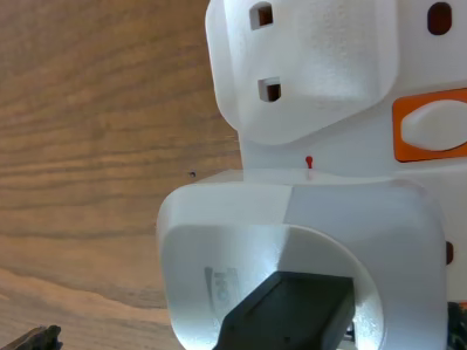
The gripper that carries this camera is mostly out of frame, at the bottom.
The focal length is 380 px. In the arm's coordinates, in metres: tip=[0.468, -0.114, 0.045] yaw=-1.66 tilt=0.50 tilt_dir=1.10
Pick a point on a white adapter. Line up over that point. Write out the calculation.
White adapter: at (359, 81)
Spot straight below the gripper: (229, 348)
Gap right in the picture ≈ 0.022 m
Gap up in the picture ≈ 0.065 m
Picture right, in the arm's axes = (cos(yaw), sin(yaw)) = (cos(-1.66), sin(-1.66)) = (-0.089, -0.996)
Picture up, in the arm's axes = (-sin(yaw), cos(yaw)) = (0.996, -0.089)
Move = gap right × picture right + gap up × picture up = 0.022 × (-0.089, -0.996) + 0.065 × (0.996, -0.089) = (0.063, -0.028) m
New position = tip + move = (0.468, -0.114) + (0.063, -0.028) = (0.531, -0.142) m
Distance to move = √(0.063² + (-0.028)²) = 0.069 m
Lined up before the move (within 0.02 m)? 0.069 ≥ 0.02, so no
